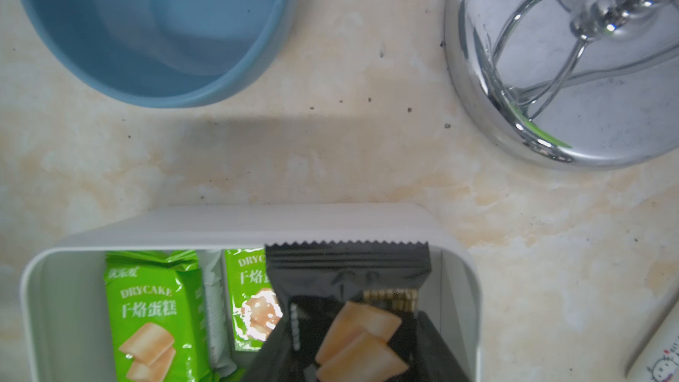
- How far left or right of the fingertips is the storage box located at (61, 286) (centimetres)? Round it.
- From here, 13 cm left.
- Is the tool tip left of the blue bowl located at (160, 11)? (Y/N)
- N
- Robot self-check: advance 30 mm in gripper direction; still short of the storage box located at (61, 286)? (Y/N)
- N
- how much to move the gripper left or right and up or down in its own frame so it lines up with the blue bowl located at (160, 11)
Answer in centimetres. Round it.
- Move 11 cm left and 10 cm up.
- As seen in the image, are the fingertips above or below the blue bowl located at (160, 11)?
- In the image, the fingertips are below the blue bowl located at (160, 11).
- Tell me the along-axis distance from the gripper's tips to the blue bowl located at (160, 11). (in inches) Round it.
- Close to 4 in.
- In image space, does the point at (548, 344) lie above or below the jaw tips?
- In the picture, the point at (548, 344) is below the jaw tips.
